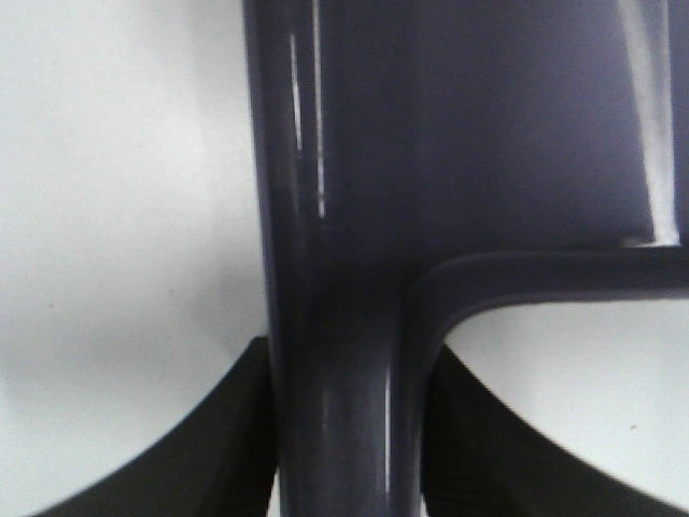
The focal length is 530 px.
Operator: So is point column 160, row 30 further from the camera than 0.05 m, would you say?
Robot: Yes.
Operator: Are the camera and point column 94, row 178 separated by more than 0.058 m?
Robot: Yes.
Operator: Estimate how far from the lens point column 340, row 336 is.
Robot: Approximately 0.134 m.
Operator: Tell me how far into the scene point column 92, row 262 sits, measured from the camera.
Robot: Approximately 0.123 m.
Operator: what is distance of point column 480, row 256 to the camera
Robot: Approximately 0.132 m.
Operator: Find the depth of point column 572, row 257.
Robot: Approximately 0.133 m.
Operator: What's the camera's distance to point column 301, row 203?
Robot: Approximately 0.127 m.
